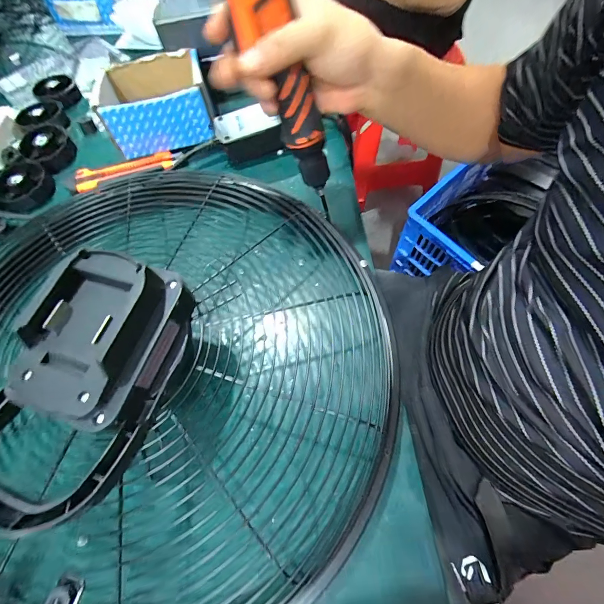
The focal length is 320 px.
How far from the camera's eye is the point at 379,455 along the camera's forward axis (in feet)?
0.894

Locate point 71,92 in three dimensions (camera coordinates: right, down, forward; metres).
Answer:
(-0.373, -0.338, 0.510)

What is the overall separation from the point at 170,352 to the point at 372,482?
196mm

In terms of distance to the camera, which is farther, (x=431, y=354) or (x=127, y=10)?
(x=127, y=10)

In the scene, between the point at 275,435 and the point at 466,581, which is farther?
the point at 466,581

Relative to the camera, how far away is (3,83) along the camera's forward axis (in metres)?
0.565

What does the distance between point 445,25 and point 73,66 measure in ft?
2.492

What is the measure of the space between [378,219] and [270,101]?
1.123 metres

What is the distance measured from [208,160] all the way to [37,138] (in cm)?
23.8

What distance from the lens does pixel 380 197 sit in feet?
4.092

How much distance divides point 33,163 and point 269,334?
1.351ft

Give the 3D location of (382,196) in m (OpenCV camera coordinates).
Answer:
(0.318, -0.417, 1.245)

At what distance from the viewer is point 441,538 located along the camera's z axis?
362mm

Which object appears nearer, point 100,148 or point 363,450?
point 363,450

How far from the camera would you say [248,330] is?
33.1 centimetres

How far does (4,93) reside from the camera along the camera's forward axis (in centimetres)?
55.6

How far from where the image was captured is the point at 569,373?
0.251m

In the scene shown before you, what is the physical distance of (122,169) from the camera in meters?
0.418

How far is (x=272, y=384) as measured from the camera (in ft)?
1.018

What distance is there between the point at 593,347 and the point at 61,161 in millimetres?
641

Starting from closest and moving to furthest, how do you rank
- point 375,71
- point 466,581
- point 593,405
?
point 593,405
point 375,71
point 466,581

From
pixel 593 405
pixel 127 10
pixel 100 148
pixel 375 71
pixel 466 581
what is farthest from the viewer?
pixel 127 10

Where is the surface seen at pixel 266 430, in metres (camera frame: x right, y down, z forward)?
(-0.033, 0.119, 0.291)
